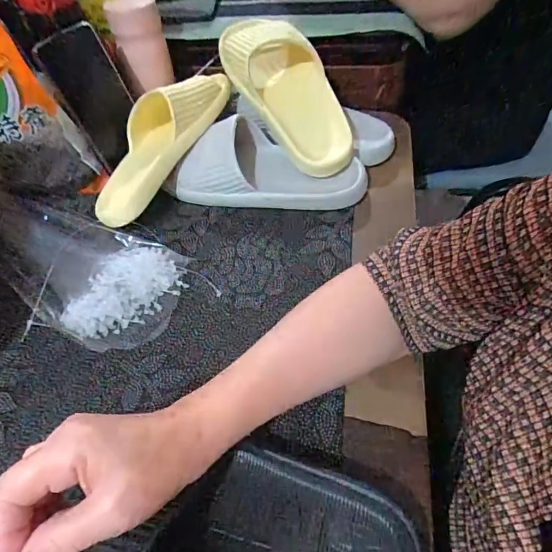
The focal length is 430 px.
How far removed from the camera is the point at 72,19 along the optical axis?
0.476m

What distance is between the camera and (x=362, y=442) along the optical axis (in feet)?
1.120

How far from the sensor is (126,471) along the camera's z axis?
231 mm

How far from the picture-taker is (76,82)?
0.517 metres

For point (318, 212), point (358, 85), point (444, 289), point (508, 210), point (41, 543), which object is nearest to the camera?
point (41, 543)

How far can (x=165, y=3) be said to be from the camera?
0.633 m

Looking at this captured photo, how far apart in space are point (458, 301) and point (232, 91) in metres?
0.401

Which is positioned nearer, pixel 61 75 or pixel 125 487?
pixel 125 487

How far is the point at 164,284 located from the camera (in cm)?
43.5

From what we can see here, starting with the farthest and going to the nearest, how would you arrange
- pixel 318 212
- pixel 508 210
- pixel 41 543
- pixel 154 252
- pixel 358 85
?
pixel 358 85, pixel 318 212, pixel 154 252, pixel 508 210, pixel 41 543

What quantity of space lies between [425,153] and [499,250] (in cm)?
55.7

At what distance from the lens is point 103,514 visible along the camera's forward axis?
22.1 centimetres

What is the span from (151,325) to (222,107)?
290mm

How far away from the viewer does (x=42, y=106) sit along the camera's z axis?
457 millimetres

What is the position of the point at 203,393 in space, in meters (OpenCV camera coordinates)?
(-0.048, 0.077, 0.283)

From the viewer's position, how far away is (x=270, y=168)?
0.527m

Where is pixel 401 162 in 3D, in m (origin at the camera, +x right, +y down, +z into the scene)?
(0.160, -0.145, 0.546)

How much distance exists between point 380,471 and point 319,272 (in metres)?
0.197

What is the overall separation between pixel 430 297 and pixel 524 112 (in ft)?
2.006

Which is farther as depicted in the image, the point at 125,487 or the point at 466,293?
the point at 466,293

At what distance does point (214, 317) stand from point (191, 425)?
0.166 m

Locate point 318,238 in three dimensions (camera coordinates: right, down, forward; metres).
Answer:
(0.047, -0.041, 0.473)

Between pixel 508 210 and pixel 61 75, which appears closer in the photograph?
pixel 508 210
